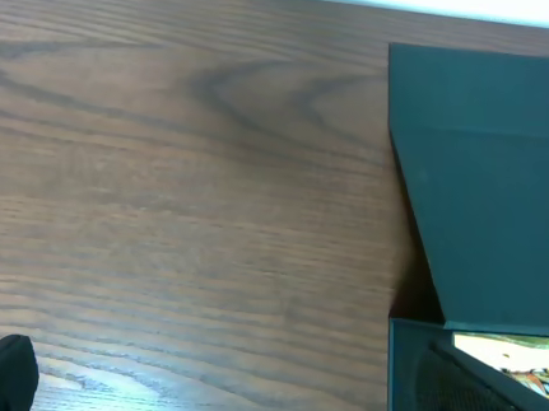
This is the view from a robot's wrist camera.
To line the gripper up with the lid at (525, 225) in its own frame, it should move 22.4 centimetres right and 7.0 centimetres down.
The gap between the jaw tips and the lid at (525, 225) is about 30.8 centimetres.
